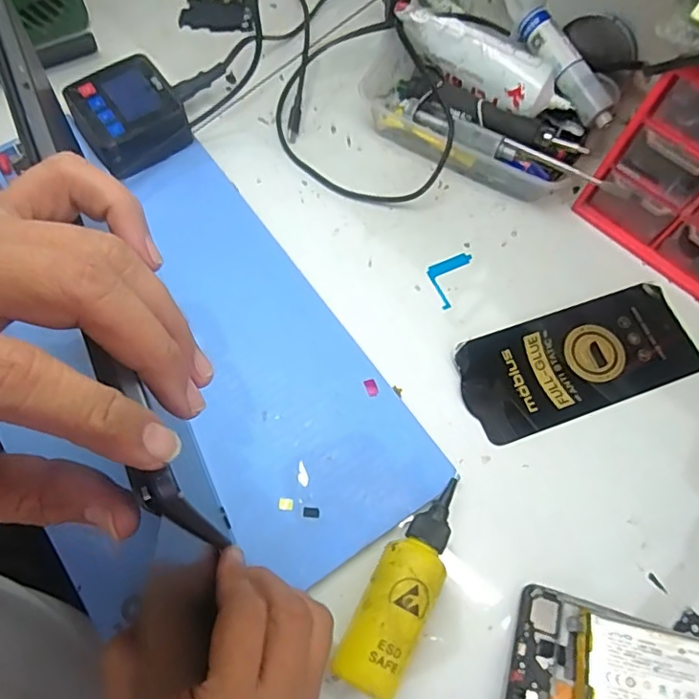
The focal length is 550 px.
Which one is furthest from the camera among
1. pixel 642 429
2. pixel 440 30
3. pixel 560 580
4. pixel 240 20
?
pixel 240 20

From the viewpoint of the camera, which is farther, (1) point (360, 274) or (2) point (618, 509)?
(1) point (360, 274)

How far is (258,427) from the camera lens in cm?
33.5

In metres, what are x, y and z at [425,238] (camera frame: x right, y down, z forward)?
(0.053, -0.078, 0.413)

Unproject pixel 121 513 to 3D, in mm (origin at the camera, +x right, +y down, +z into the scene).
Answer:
(-70, 50, 160)

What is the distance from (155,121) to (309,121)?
0.393 feet

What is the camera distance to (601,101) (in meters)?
0.412

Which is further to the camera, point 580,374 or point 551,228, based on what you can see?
point 551,228

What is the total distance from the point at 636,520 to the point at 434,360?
15.4 centimetres

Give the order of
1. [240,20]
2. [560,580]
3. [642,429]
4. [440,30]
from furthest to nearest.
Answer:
[240,20]
[440,30]
[642,429]
[560,580]

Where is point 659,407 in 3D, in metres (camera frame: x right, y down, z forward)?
(0.198, 0.039, 0.371)

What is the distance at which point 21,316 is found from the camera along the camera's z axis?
0.147 meters

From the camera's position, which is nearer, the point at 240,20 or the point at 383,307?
the point at 383,307

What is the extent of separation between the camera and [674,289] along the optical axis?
41.0 cm

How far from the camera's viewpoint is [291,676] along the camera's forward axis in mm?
234

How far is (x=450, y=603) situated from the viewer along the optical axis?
305 millimetres

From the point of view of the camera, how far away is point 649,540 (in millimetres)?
335

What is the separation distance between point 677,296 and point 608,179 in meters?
0.094

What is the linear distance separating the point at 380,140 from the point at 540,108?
0.376ft

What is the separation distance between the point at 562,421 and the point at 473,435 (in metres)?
0.059

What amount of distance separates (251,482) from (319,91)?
32.0 centimetres

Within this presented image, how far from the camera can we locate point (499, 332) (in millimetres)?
379

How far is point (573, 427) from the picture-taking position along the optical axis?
0.362 meters
